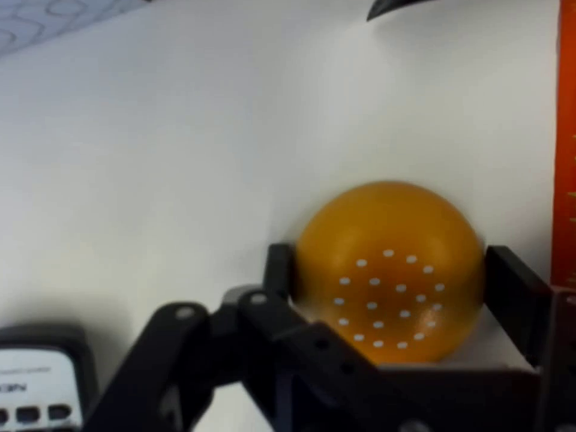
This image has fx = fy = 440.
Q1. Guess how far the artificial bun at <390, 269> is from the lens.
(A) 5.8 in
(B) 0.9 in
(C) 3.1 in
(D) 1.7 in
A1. (A)

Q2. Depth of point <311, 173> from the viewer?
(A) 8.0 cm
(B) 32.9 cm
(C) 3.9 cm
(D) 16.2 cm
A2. (D)

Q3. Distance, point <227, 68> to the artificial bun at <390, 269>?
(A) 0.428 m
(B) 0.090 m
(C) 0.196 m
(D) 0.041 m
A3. (B)

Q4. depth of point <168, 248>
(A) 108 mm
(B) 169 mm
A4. (B)

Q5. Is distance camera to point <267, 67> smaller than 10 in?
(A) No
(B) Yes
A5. (B)

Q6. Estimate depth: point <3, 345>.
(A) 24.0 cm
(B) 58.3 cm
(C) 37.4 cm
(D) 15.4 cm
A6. (D)

